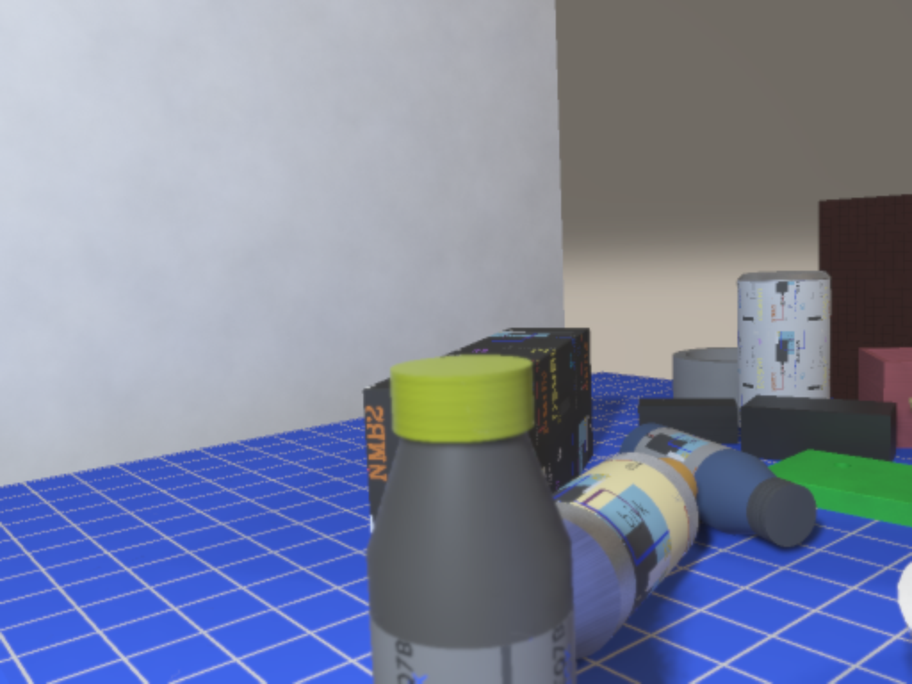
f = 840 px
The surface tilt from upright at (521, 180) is 0°.
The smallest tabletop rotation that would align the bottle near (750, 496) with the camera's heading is 19°.
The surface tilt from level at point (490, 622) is 90°.
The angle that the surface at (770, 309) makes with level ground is 90°.
